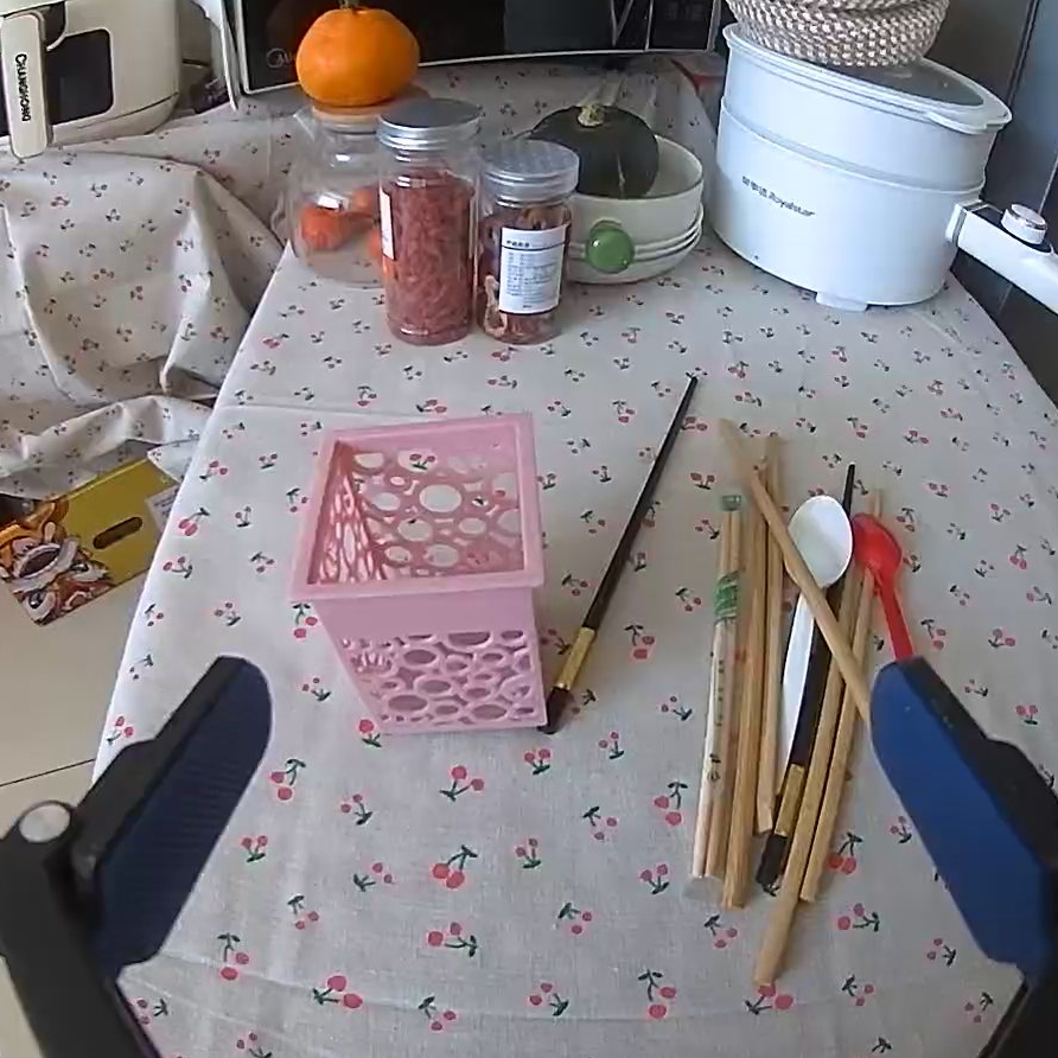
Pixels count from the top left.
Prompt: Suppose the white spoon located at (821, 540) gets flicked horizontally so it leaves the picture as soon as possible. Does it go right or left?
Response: right

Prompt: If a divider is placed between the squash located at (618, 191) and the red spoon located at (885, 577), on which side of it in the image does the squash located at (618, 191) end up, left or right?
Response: left

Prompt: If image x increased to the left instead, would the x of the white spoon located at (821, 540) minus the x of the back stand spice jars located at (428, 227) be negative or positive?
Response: negative

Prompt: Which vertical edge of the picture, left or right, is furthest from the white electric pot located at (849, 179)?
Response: left

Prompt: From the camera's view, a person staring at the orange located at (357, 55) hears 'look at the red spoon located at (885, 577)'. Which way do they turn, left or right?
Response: right

